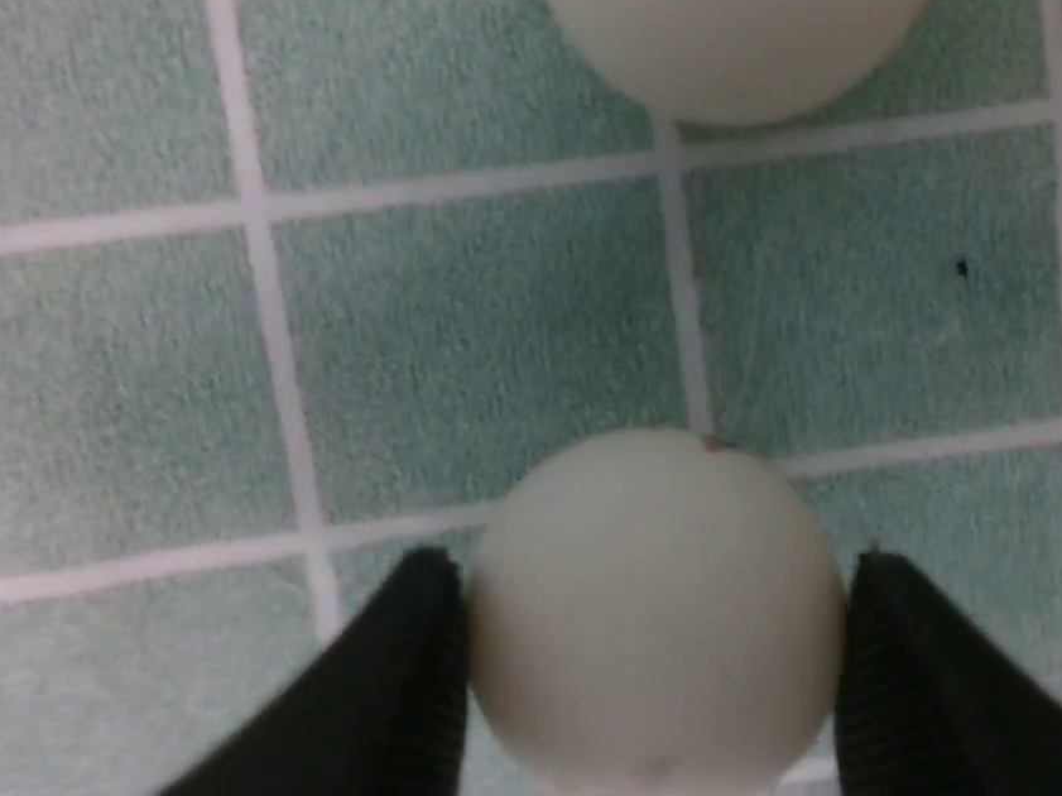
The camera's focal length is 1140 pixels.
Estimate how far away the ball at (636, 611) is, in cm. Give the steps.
Real size: about 3.7 cm
Edges: (468, 608), (844, 616)
Size in pixels = sqrt((844 - 468)^2 + (616 - 608)^2) = 376 px
Distance = focal length * real size / size in pixels = 1140 * 3.7 / 376 = 11.2 cm
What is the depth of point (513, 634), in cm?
10.6
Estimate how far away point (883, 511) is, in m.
0.145
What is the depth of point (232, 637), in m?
0.138
